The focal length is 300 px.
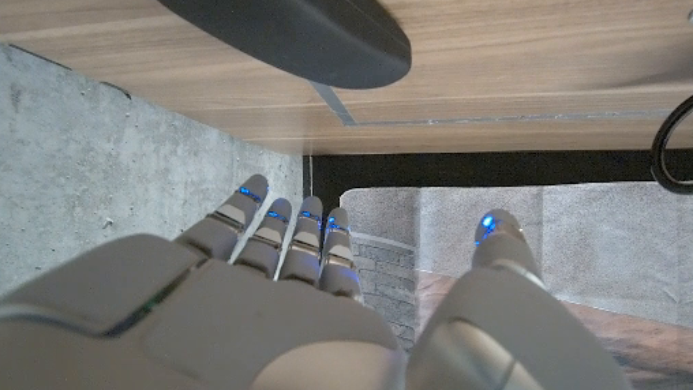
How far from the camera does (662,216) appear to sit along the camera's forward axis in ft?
1.696

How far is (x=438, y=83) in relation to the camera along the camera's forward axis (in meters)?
0.297

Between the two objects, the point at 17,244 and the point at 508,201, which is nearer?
the point at 17,244

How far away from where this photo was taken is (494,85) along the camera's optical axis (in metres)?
0.296

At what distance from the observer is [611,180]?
0.554 meters

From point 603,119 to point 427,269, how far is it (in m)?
0.362

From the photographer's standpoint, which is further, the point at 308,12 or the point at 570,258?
the point at 570,258

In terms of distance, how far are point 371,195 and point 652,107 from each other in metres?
0.433

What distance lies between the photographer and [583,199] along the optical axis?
54.6 centimetres

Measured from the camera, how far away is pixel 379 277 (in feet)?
2.091

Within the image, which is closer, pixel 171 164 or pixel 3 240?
pixel 3 240

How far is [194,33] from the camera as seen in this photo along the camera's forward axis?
223 mm

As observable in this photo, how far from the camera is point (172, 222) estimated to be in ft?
1.384

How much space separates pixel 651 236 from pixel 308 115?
626mm

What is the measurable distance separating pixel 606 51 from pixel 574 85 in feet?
0.222

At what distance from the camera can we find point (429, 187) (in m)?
0.613

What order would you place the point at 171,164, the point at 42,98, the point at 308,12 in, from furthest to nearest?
the point at 171,164 > the point at 42,98 > the point at 308,12

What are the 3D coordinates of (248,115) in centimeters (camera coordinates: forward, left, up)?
(41.4, 13.0, 9.8)

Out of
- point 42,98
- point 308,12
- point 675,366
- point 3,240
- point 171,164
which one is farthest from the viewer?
point 675,366

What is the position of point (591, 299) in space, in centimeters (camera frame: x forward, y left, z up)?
(53.7, -45.1, -17.8)

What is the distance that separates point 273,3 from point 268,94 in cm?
20.7

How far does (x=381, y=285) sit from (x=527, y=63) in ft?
1.584

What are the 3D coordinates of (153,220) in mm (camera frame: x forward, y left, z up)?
(392, 245, -31)
